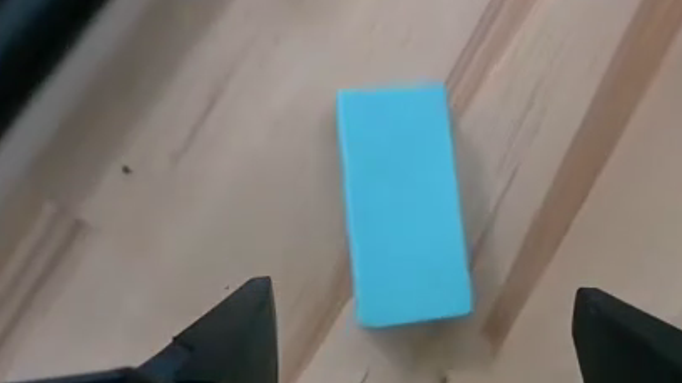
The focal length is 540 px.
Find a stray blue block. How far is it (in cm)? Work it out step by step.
Pixel: (400, 173)
Endpoints: (392, 89), (416, 322)
Apparent span = √((416 − 392)² + (322 − 89)²) = 234 px
Real span ≈ 5.9 cm
Distance = focal length × real span ÷ apparent span = 540 × 5.9 ÷ 234 = 13.6 cm
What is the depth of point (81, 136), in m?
0.137
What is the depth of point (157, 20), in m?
0.142
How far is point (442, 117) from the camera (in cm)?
13.9
